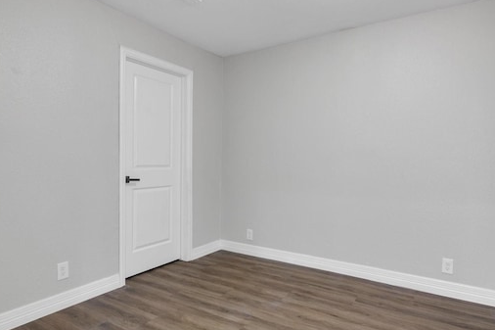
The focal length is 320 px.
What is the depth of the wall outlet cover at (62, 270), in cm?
250.6
